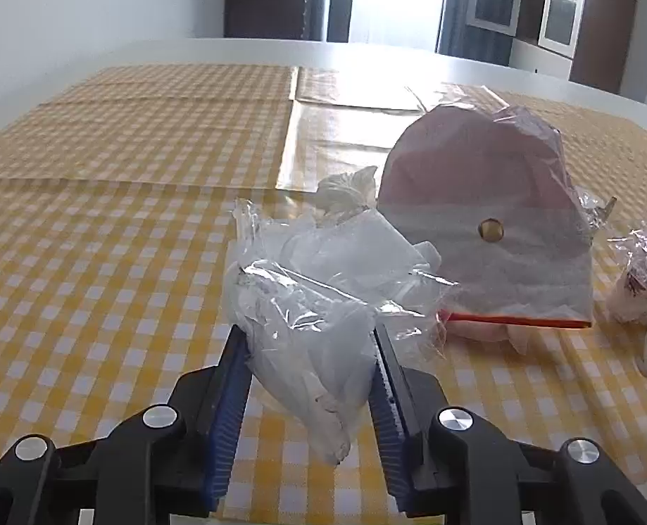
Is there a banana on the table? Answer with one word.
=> No
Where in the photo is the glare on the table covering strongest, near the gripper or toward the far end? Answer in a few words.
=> Toward the far end
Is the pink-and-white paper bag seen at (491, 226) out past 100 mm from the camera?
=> yes
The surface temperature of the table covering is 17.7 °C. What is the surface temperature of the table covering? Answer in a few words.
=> 17.7 °C
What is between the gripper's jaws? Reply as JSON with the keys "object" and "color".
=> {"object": "crumpled plastic bag", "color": "clear white"}
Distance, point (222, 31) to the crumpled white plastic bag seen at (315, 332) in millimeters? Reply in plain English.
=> approx 2437 mm
